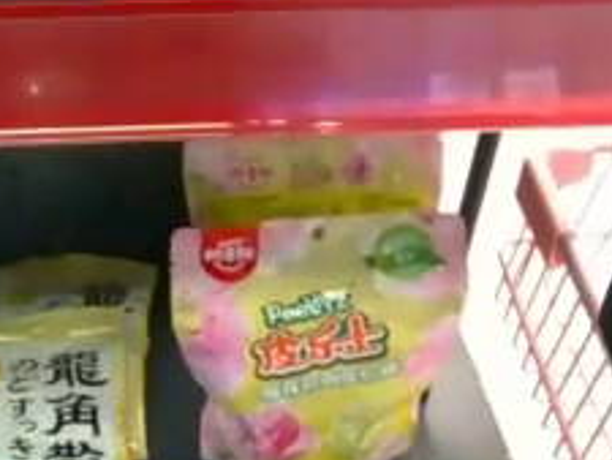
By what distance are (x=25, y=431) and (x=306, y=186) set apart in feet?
0.834

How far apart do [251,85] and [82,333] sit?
42.7 cm

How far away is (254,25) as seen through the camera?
260mm

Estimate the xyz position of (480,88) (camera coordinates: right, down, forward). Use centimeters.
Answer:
(4.9, -4.1, 27.8)

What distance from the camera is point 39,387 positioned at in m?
0.607

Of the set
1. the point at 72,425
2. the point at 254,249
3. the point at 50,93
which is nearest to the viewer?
the point at 50,93

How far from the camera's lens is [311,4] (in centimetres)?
26.2

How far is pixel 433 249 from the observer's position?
54.0 centimetres

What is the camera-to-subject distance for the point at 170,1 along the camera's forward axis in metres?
0.254

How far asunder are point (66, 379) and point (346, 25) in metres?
0.428

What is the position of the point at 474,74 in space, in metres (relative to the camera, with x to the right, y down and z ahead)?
(0.047, -0.045, 0.276)

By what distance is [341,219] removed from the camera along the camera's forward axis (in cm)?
53.1

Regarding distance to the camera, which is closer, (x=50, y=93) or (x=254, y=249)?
(x=50, y=93)

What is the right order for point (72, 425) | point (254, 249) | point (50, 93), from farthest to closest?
1. point (72, 425)
2. point (254, 249)
3. point (50, 93)

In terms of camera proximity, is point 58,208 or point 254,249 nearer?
point 254,249

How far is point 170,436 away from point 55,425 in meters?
0.085

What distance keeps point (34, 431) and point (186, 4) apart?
0.420 meters

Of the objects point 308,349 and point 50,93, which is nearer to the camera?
point 50,93

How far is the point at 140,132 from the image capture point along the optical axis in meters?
0.261

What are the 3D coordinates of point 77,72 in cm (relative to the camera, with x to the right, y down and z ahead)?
(-6.6, -4.5, 25.4)

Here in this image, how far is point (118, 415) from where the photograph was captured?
61.1cm

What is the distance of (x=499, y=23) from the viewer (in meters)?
0.273

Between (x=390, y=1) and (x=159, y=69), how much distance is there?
2.70 inches
